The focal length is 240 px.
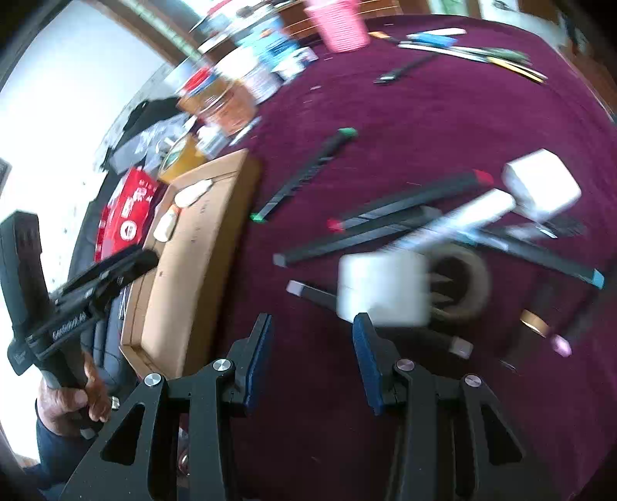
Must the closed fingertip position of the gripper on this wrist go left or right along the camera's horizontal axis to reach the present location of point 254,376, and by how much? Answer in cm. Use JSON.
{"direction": "left", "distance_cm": 2.1}

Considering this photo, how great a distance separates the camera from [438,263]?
0.153m

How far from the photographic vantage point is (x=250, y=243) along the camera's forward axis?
0.260m

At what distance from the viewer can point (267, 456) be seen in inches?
6.80

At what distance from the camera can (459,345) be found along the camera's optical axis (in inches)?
5.11

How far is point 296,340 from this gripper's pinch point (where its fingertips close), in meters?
0.079

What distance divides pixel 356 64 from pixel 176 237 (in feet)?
1.363

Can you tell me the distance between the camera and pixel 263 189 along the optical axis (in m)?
0.279

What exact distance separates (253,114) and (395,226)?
327mm

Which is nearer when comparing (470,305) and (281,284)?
(470,305)

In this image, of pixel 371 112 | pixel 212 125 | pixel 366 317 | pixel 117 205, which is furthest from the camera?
pixel 117 205

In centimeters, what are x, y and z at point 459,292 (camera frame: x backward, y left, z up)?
(-14.2, -10.5, -2.2)

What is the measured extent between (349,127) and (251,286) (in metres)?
0.215

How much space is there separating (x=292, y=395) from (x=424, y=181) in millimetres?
225

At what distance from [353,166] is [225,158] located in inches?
6.42

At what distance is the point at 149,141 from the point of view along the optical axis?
88.0 centimetres

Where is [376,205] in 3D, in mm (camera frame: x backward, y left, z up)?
(-190, -55, 46)

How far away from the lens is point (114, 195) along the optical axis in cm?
69.8

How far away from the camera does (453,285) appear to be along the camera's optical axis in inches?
5.73

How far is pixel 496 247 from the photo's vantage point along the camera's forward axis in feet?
0.453

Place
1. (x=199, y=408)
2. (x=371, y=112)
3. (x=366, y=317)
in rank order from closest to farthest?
(x=199, y=408), (x=366, y=317), (x=371, y=112)

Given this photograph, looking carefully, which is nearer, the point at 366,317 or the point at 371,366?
the point at 371,366

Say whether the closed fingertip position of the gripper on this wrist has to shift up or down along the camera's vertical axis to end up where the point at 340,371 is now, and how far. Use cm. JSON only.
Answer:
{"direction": "down", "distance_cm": 5.2}

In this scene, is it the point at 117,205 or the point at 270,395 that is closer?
the point at 270,395

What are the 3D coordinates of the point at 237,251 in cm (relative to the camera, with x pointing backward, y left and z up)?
(-26.6, 8.4, 1.1)

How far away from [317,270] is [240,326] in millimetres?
102

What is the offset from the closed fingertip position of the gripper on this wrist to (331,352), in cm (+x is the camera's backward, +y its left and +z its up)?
(-5.3, -1.6, -3.8)
